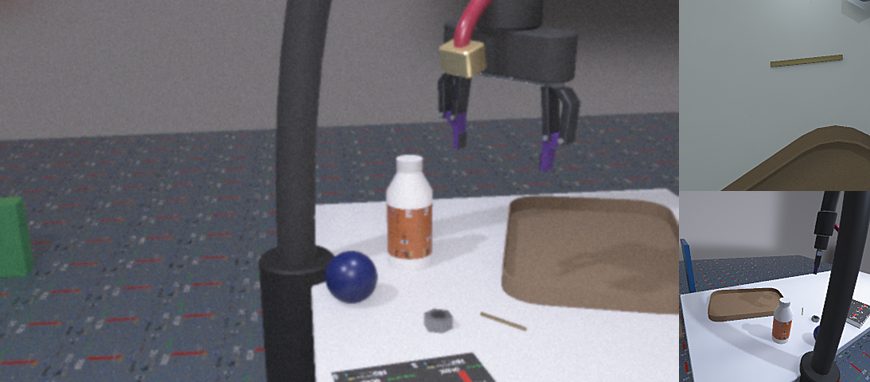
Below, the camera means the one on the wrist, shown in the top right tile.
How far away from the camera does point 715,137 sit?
0.297 m

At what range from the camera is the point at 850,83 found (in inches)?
10.83

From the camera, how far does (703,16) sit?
26.4 centimetres

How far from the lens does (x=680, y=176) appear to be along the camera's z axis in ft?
1.019

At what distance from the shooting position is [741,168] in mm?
306

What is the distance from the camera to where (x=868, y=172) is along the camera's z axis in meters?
0.298
